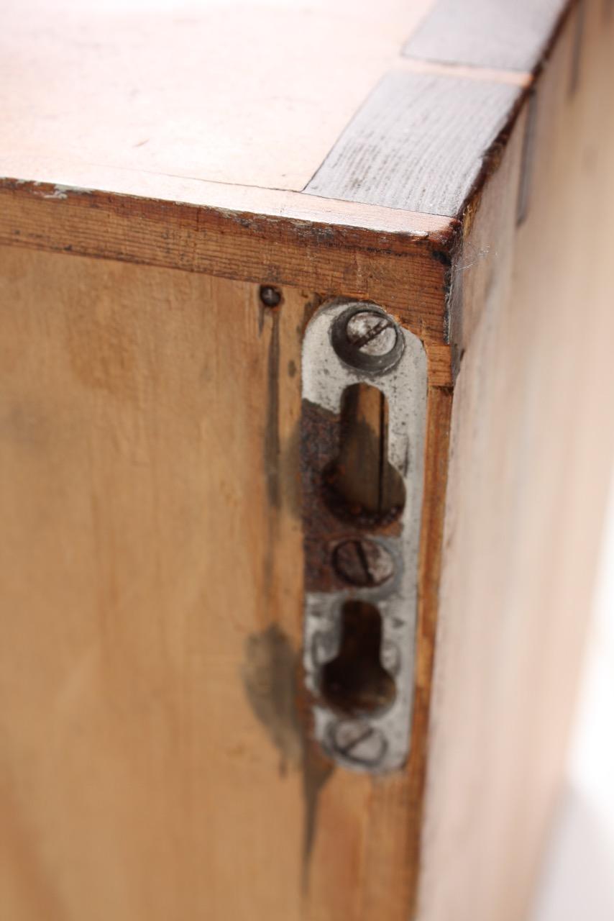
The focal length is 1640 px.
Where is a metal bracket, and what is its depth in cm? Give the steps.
Position in the image: (378, 542)
Edge pixels: (360, 303), (364, 767)
Span in the image = √((364 - 360)² + (767 - 303)²) = 464 px
True span ≈ 5.9 cm
Distance from the camera = focal length · true span / span in the image = 1640 · 5.9 / 464 = 20.9 cm
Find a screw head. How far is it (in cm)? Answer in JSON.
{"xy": [367, 338], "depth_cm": 19.5}
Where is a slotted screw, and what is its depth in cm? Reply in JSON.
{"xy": [363, 562], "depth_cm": 21.3}
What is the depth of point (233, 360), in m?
0.20
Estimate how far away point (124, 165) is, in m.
0.20
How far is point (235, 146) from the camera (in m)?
0.21
